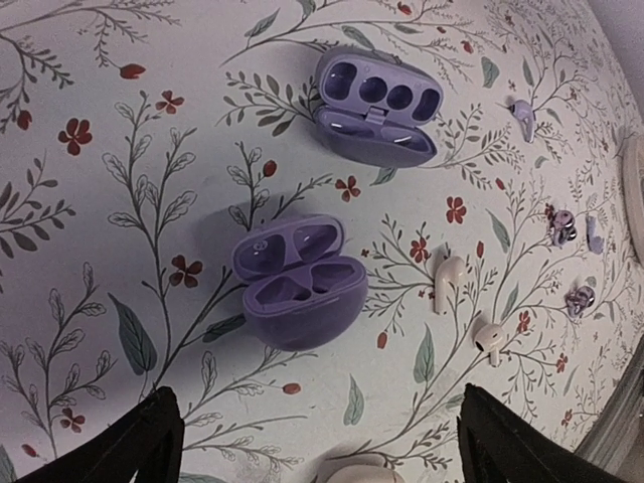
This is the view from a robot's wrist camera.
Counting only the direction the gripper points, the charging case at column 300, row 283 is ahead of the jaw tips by 44 mm.
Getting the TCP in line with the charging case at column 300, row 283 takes 7 mm to the left and 18 mm up.
